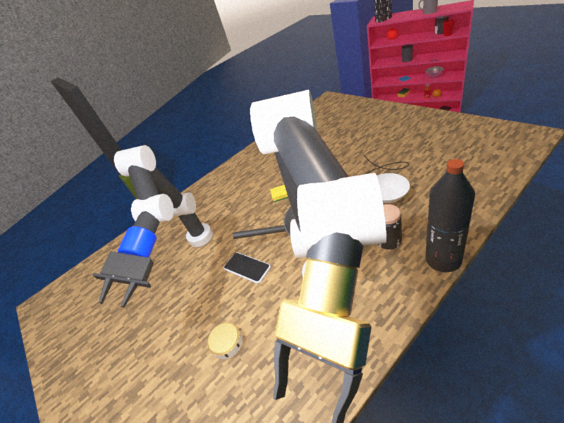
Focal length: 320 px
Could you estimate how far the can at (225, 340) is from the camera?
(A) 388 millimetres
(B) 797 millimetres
B
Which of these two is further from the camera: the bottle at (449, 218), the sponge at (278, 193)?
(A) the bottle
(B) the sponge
B
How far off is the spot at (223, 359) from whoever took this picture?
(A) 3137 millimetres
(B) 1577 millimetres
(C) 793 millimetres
C
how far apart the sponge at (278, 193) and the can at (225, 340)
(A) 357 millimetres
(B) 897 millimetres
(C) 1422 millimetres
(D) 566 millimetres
D
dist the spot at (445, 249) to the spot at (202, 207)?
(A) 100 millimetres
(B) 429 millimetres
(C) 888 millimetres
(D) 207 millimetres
C
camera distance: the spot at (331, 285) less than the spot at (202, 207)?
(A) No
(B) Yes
B
